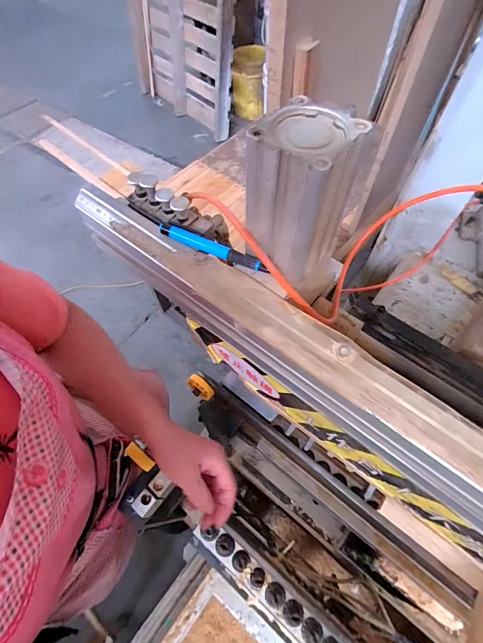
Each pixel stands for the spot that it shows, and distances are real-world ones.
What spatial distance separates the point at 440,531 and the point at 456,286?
570 mm

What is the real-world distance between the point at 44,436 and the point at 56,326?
166 mm

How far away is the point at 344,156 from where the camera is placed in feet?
0.714

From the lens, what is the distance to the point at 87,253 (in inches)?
65.54

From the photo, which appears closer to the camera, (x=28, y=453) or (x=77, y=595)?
(x=28, y=453)

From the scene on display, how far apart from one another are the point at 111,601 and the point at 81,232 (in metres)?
1.536

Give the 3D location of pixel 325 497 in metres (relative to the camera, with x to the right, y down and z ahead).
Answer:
(0.144, 0.301, 0.560)

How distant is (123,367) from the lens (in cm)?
40.8

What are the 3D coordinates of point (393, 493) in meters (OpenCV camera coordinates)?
(0.164, 0.186, 0.354)

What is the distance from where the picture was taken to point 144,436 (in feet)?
1.251

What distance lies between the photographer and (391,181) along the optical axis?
0.961 meters

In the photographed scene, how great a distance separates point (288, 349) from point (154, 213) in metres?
0.200

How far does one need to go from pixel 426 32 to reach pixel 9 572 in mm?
950

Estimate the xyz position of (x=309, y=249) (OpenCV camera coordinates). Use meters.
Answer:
(0.057, -0.060, 0.275)

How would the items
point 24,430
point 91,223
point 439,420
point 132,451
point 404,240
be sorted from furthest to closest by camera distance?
point 91,223 > point 404,240 > point 132,451 > point 439,420 > point 24,430

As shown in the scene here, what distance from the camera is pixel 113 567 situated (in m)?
0.603

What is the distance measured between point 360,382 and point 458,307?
23.24 inches

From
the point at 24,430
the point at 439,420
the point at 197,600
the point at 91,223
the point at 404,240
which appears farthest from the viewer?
the point at 91,223

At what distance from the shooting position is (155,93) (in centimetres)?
200.0

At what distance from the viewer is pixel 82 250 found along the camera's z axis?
5.476 feet

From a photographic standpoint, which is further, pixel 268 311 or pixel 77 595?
pixel 77 595

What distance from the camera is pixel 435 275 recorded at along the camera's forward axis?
75.0 cm

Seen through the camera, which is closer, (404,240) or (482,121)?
(482,121)
